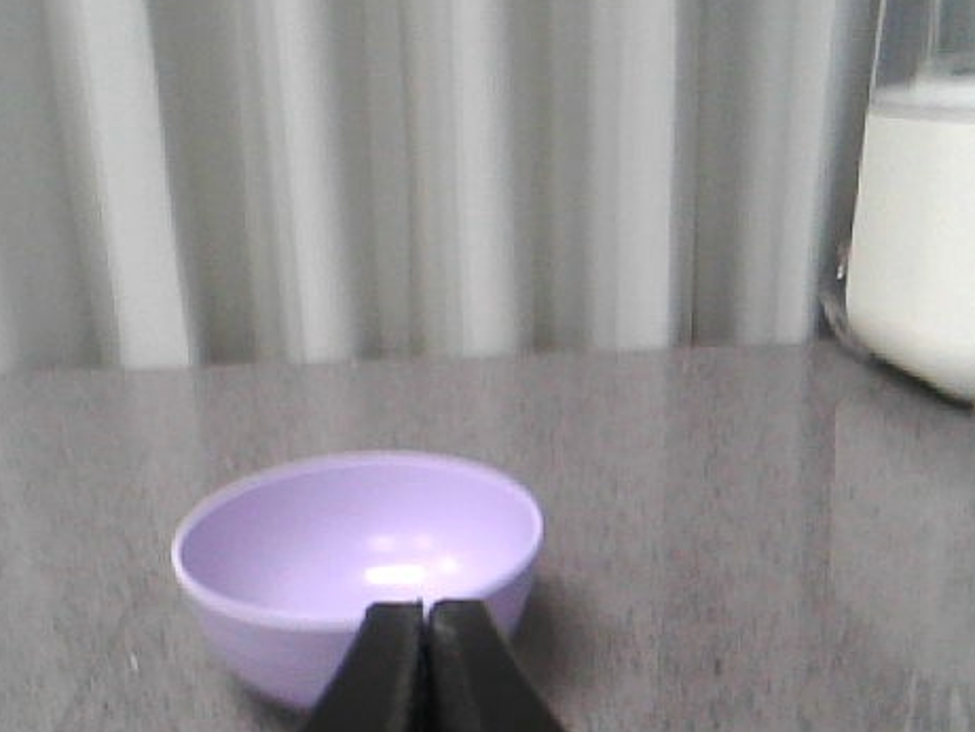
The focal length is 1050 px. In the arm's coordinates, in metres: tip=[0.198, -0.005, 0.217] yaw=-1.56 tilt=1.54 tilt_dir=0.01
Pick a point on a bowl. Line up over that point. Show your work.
Bowl: at (354, 542)
Spot straight below the gripper: below the picture
Error right in the picture ≈ -0.035 m
Error up in the picture ≈ 0.277 m
Picture right, in the arm's axes = (cos(yaw), sin(yaw)) = (cos(-1.56), sin(-1.56)) = (0.011, -1.000)
Picture up, in the arm's axes = (-sin(yaw), cos(yaw)) = (1.000, 0.011)
Move = error right * picture right + error up * picture up = -0.035 * (0.011, -1.000) + 0.277 * (1.000, 0.011) = (0.277, 0.038) m
Target = tip + move = (0.198, -0.005) + (0.277, 0.038) = (0.475, 0.033) m
Length of the move = sqrt(0.277^2 + 0.038^2) = 0.280 m
Already lined up (within 0.02 m)? 0.280 >= 0.02, so no
